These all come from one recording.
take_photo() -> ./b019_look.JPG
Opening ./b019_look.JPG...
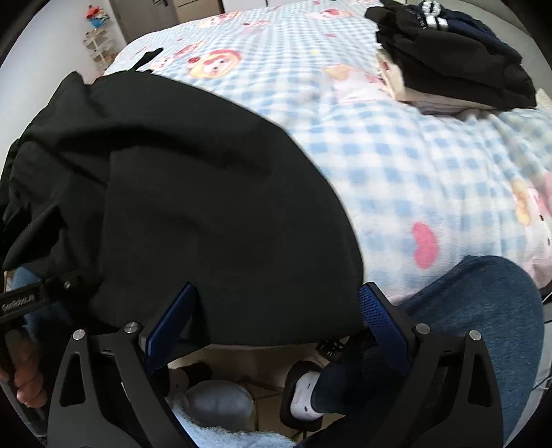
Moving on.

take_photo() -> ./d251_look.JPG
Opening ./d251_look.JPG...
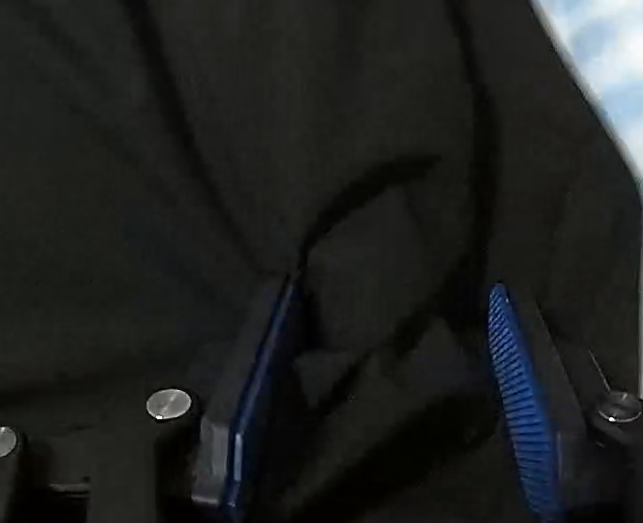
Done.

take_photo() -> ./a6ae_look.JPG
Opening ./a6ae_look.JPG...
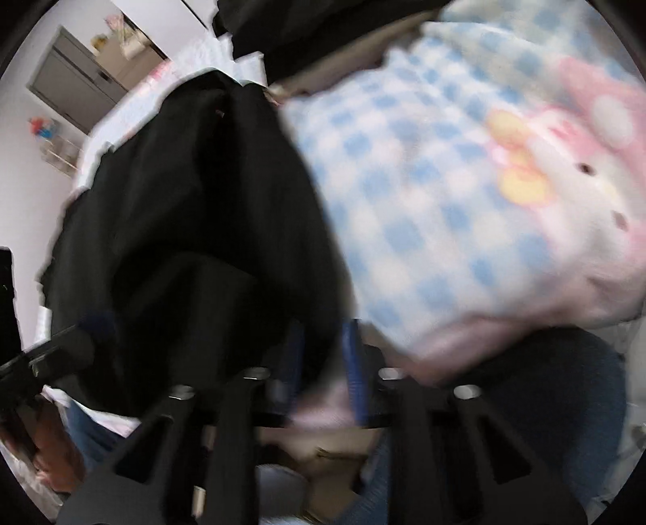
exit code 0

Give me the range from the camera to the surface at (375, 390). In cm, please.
7.4 cm
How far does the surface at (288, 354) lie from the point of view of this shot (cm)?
9.3 cm
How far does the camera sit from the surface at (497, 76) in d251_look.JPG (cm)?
14.2 cm
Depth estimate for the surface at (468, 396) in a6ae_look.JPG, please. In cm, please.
6.2 cm
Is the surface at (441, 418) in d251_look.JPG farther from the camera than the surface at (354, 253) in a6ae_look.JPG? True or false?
False
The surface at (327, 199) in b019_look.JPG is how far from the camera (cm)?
14.1 cm
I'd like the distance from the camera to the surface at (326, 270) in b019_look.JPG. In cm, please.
12.1 cm
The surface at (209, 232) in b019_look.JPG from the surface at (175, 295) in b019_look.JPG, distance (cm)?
4.6 cm
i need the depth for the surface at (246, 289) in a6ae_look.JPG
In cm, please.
12.8 cm
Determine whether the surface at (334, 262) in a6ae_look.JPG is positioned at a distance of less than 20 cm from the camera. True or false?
True
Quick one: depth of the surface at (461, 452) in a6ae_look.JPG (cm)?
4.6 cm
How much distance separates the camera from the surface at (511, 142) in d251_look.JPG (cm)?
13.6 cm
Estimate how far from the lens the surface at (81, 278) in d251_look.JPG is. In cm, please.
13.8 cm
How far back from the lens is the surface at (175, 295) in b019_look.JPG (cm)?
9.0 cm
